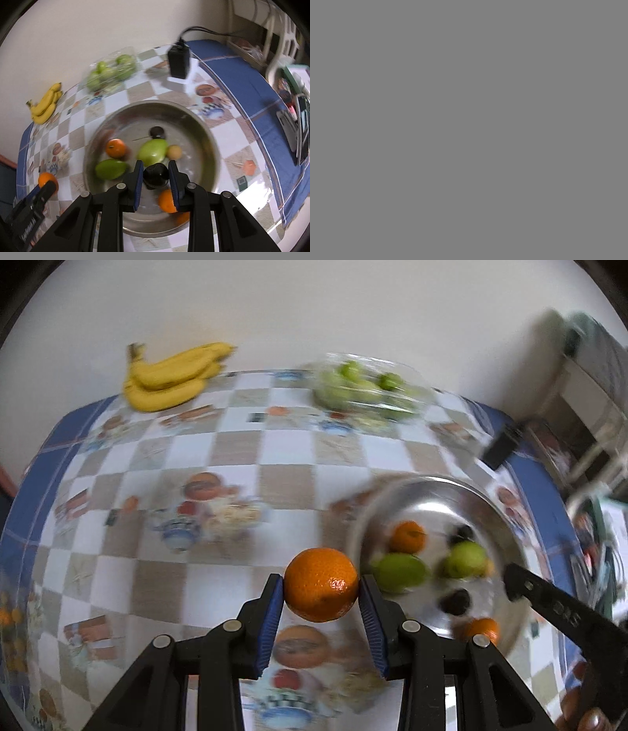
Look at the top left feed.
Q1. In this picture, how far from the camera is the green mango @ (153,152)? Answer in a sentence.
A1. The camera sees the green mango @ (153,152) at a depth of 17.7 centimetres.

Q2. In this picture, how far from the camera is the dark plum @ (156,174)? Answer in a sentence.
A2. The camera sees the dark plum @ (156,174) at a depth of 11.1 centimetres.

Q3. In this picture, how far from the camera is the steel bowl @ (209,139)? Answer in a sentence.
A3. The camera sees the steel bowl @ (209,139) at a depth of 16.7 centimetres.

Q4. In this picture, how far from the camera is the spot at pixel (187,47)? Answer in a sentence.
A4. The camera sees the spot at pixel (187,47) at a depth of 18.2 centimetres.

Q5. In this picture, how far from the camera is the spot at pixel (246,79)? Answer in a sentence.
A5. The camera sees the spot at pixel (246,79) at a depth of 23.8 centimetres.

